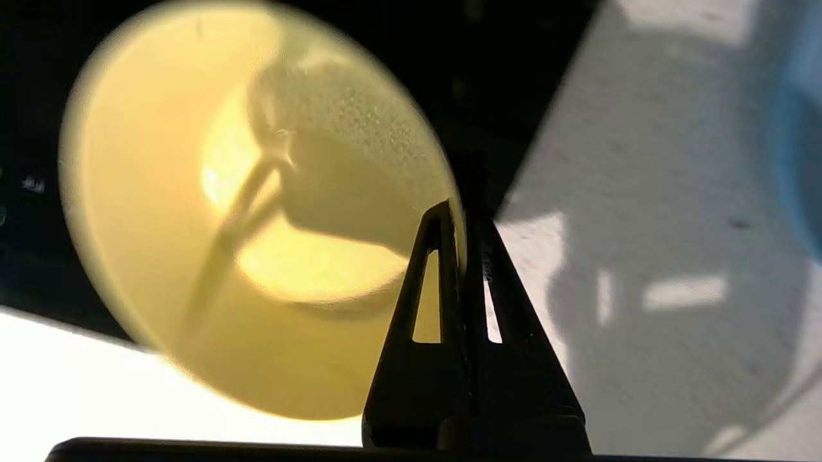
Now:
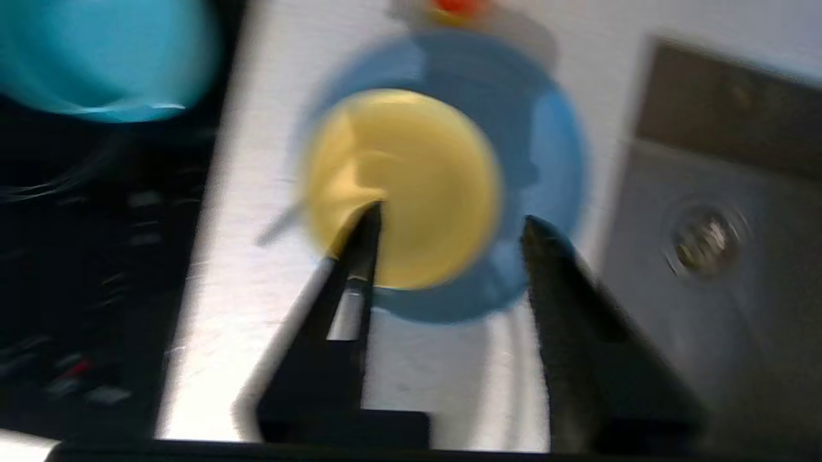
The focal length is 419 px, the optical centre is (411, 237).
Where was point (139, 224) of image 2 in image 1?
[478, 26]
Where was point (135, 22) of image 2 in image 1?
out of view
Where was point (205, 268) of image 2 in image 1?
[567, 133]
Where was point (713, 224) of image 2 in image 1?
out of view
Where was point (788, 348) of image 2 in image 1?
out of view
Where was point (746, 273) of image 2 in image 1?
out of view
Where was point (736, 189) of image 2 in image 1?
out of view
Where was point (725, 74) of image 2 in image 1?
out of view
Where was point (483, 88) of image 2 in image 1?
out of view
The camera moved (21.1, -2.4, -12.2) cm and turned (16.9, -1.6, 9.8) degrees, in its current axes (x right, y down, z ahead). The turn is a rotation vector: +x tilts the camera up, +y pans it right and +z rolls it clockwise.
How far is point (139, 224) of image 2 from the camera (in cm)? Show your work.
In image 1: (478, 26)
Lens distortion: small
With the camera's turn undone = (478, 26) rotated by (-16.9, 1.6, -9.8) degrees = (459, 155)
Disparity in x = 459 - 139 = 320 px
Pixels from centre = 459 - 411 = 48 px
Depth = (focal length × move right - pixels from centre × move ahead) / disparity = (419 × 21.1 - 48 × (-12.2)) / 320 = (8840.9 - (-585.6)) / 320 = 9426.5 / 320 = 29.5 cm
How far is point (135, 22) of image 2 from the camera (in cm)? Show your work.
In image 1: out of view, so can't triangulate
Depth ≈ 27.9 cm
